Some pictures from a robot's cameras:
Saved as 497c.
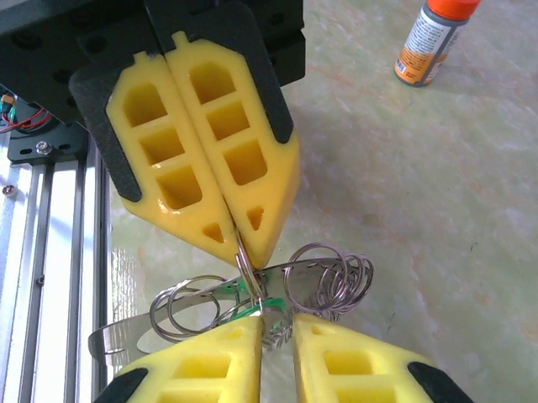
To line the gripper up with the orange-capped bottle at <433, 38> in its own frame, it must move 87 mm up.
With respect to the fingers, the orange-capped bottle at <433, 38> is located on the right.
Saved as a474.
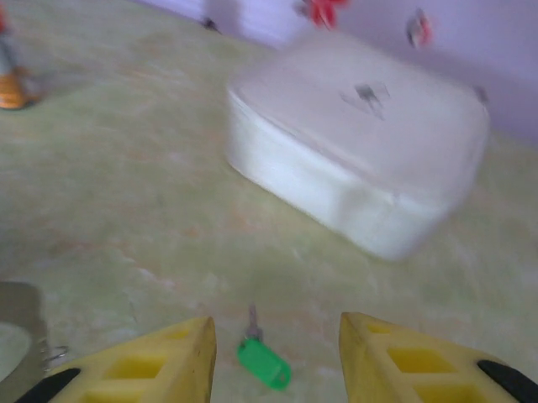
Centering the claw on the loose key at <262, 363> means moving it 9 mm to the left and 155 mm down.
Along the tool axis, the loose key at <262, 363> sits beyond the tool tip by 114 mm.
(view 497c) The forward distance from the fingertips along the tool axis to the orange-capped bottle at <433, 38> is 340 mm.
